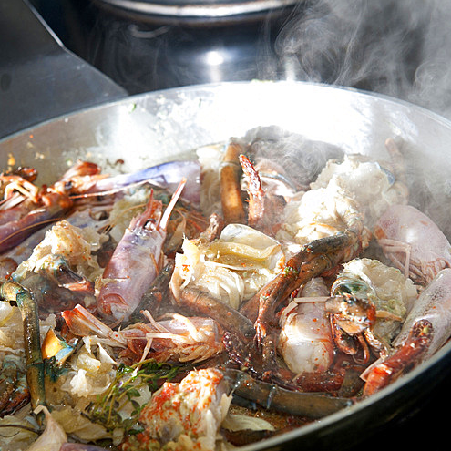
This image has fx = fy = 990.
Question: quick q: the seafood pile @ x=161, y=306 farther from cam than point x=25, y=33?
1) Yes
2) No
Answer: 2

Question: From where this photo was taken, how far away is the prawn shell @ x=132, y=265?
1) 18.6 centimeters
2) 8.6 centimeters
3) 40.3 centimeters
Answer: 3

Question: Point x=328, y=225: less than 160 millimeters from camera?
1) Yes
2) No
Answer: 2

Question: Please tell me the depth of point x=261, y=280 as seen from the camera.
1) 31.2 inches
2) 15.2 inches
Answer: 2

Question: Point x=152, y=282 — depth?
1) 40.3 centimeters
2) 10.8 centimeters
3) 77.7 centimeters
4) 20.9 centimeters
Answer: 1

